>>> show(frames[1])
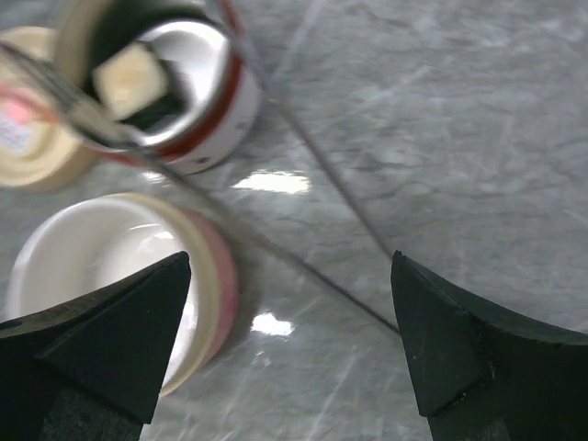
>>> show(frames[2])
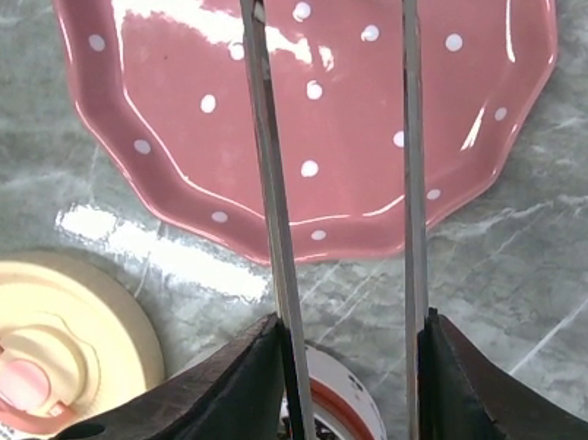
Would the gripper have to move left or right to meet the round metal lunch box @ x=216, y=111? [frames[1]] left
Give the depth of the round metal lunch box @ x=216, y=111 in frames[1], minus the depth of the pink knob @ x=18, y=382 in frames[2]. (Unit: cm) -7.0
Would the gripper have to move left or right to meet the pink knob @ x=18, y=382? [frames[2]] left
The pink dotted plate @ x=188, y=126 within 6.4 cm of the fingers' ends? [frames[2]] No
